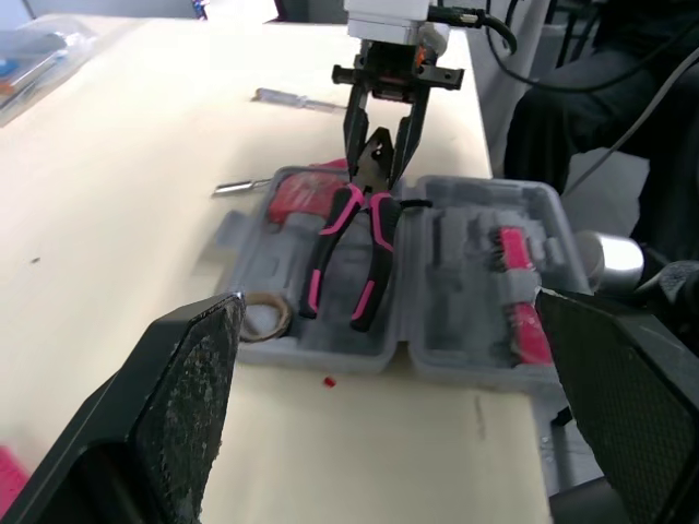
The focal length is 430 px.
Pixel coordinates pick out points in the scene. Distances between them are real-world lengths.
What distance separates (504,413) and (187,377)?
215 millimetres

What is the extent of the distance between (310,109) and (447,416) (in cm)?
38.9

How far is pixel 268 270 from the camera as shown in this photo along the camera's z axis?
30.2 cm

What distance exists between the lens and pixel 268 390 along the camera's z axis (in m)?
0.248

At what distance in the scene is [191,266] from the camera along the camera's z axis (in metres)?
0.325

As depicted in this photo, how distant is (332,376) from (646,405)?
20.2cm

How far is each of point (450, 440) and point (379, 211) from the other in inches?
5.61

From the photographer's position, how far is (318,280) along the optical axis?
0.887 ft

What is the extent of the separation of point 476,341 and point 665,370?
8.03 inches

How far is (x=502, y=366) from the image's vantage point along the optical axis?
246mm

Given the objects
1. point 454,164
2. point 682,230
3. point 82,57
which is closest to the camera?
point 454,164

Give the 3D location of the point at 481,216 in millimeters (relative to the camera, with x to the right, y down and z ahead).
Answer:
(103, -38, 341)

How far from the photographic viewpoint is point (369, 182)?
0.322 m

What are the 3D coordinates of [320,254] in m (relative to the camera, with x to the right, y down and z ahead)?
(-0.019, -0.006, 0.276)

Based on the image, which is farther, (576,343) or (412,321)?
(412,321)

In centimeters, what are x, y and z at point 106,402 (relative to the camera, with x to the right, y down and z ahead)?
(-3.4, 1.9, 6.0)

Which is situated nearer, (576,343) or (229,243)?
(576,343)

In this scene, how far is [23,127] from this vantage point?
507 mm

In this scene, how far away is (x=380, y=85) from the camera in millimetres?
304

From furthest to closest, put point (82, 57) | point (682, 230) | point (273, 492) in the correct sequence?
point (682, 230) > point (82, 57) > point (273, 492)

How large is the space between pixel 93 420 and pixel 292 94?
0.524 m

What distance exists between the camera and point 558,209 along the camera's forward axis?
351 millimetres

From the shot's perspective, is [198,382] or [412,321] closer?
[198,382]
